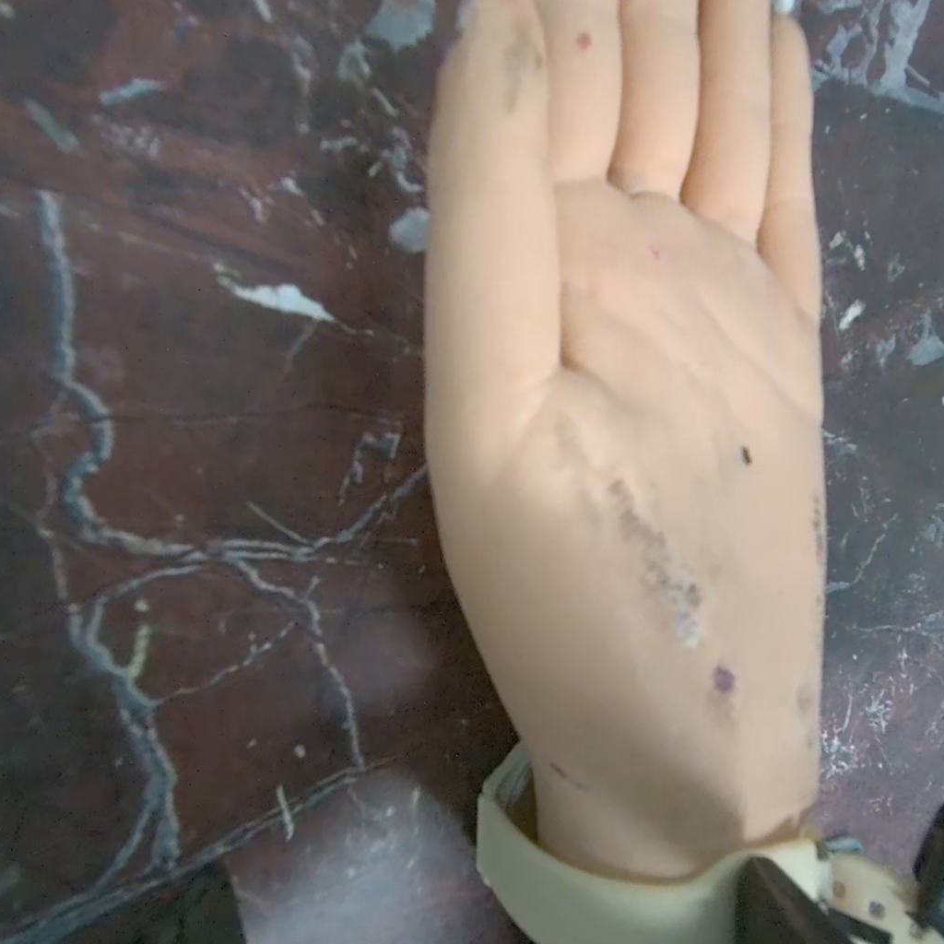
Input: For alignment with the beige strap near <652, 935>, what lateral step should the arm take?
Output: right: 2.5cm
